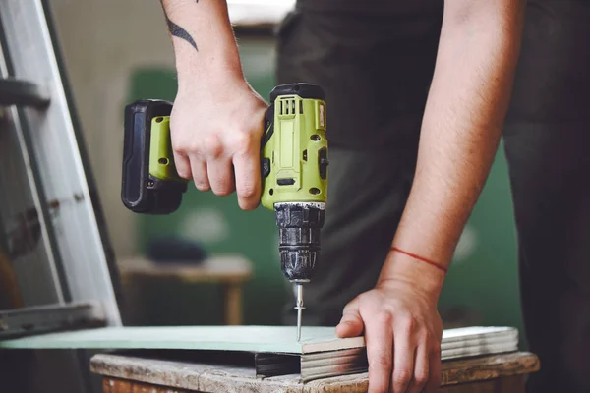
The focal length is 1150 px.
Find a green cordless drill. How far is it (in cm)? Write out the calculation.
Location: (278, 172)
Endpoints: (125, 144), (325, 190)
Apparent span = √((325 - 125)² + (190 - 144)²) = 205 px
Real span ≈ 19.8 cm
Distance from the camera = focal length · real span / apparent span = 1150 · 19.8 / 205 = 111.1 cm
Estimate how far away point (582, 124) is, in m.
1.284
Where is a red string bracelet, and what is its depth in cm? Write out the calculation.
Location: (422, 259)
Endpoints: (391, 247), (447, 270)
Apparent span = √((447 - 391)² + (270 - 247)²) = 61 px
Real span ≈ 6.1 cm
Distance from the camera = focal length · real span / apparent span = 1150 · 6.1 / 61 = 115.0 cm
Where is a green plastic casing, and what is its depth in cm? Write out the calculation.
Location: (294, 151)
Endpoints: (291, 201), (298, 94)
Apparent span = √((298 - 291)² + (201 - 94)²) = 107 px
Real span ≈ 10.3 cm
Distance from the camera = focal length · real span / apparent span = 1150 · 10.3 / 107 = 110.7 cm
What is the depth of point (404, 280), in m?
1.114
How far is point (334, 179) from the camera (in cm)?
146.4
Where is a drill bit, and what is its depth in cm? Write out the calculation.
Location: (299, 308)
Endpoints: (298, 340), (300, 283)
Apparent span = √((300 - 298)² + (340 - 283)²) = 57 px
Real span ≈ 5.5 cm
Distance from the camera = focal length · real span / apparent span = 1150 · 5.5 / 57 = 111.0 cm
